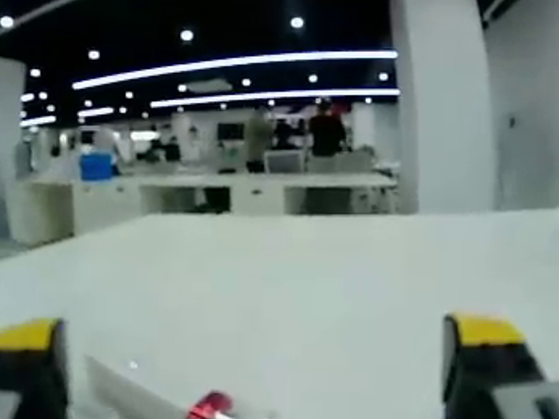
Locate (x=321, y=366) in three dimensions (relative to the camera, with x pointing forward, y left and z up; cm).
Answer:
(29.3, -4.1, -14.9)

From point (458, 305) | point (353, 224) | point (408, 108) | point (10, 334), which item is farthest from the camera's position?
point (408, 108)

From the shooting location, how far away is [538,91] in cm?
218.7

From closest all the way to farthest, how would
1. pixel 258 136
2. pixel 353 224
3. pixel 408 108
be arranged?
1. pixel 353 224
2. pixel 408 108
3. pixel 258 136

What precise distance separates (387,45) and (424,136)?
2323 millimetres

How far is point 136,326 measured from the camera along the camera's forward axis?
0.357m

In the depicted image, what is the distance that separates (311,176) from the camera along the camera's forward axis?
2.856 metres

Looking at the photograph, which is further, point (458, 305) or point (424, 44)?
point (424, 44)

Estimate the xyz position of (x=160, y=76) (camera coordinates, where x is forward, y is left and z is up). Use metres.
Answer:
(4.349, 1.705, 1.892)

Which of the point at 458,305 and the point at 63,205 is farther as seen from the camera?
the point at 63,205

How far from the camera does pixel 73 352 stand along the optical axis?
0.927 feet

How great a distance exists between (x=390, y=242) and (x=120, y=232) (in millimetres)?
683

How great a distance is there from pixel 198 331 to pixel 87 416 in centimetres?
19.8

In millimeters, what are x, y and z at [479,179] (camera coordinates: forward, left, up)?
(2349, -1601, 195)

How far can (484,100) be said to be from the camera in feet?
7.317

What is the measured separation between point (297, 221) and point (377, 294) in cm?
53.9

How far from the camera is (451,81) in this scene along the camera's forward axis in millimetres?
2255

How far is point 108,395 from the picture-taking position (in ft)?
0.713

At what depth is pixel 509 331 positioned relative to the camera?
85 millimetres

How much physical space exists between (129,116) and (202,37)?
63.72 inches

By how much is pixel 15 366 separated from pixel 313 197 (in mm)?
2919

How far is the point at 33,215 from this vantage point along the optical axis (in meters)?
2.829

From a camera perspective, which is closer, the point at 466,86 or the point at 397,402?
the point at 397,402
